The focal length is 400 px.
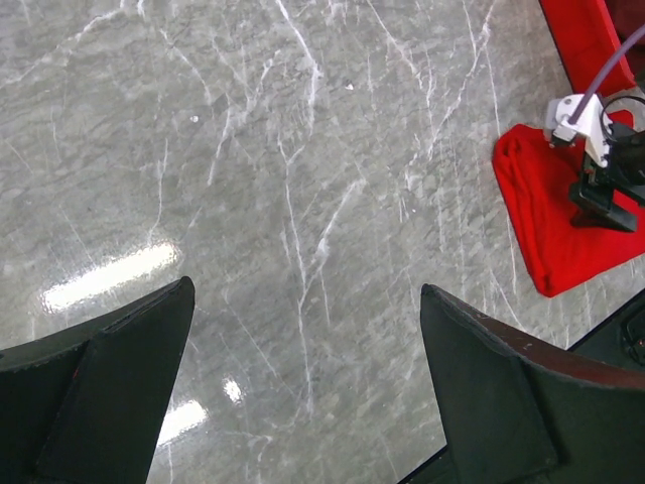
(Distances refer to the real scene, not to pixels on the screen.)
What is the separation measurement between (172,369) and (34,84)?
0.344 metres

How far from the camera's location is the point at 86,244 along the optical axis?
34.2cm

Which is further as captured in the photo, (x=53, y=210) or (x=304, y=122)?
(x=304, y=122)

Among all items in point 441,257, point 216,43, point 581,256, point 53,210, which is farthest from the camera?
point 581,256

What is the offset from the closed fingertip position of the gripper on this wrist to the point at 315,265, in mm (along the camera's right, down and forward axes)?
(1, 4, 262)

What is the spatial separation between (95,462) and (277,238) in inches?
12.52

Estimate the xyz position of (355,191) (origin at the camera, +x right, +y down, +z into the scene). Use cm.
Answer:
(3.8, -5.9, 43.5)

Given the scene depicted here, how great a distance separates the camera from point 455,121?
0.492m

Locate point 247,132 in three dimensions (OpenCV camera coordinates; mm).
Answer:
(-75, -114, 401)

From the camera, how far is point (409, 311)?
0.443m

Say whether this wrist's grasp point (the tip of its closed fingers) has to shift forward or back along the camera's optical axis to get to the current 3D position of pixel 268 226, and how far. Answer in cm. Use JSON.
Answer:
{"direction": "forward", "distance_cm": 24.9}

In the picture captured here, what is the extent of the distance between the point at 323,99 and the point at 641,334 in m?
0.543

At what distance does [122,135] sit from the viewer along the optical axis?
14.21 inches

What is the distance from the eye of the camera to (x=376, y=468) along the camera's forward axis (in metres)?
0.411

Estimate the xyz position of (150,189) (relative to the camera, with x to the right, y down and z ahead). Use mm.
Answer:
(-158, -51, 364)

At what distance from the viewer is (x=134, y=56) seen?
0.372m

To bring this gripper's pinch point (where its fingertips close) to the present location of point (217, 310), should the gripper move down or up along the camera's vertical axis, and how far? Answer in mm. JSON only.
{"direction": "down", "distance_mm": 44}

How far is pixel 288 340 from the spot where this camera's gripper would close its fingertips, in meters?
0.258

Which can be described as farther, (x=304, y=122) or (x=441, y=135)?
(x=441, y=135)

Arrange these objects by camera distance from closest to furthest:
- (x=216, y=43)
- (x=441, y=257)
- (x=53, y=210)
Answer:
(x=53, y=210)
(x=216, y=43)
(x=441, y=257)

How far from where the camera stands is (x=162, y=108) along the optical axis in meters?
0.376

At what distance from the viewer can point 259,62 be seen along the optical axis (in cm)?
41.4

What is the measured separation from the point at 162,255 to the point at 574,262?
0.507 metres

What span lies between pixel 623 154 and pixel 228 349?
0.458m

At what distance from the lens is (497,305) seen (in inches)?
19.09

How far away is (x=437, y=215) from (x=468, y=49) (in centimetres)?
23.0

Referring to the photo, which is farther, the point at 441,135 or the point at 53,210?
the point at 441,135
